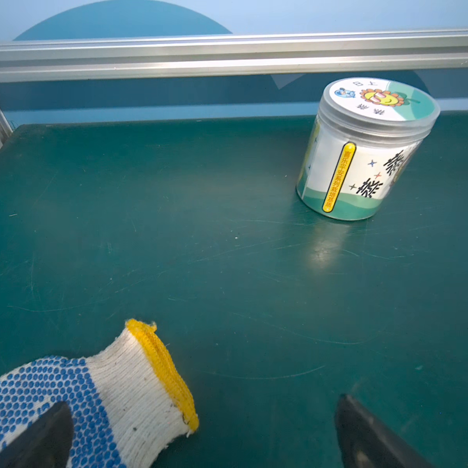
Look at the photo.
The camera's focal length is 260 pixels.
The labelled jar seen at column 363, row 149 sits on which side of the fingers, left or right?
right
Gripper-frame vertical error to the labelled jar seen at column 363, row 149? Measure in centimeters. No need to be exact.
up by 6
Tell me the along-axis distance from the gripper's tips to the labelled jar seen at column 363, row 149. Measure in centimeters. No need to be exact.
14
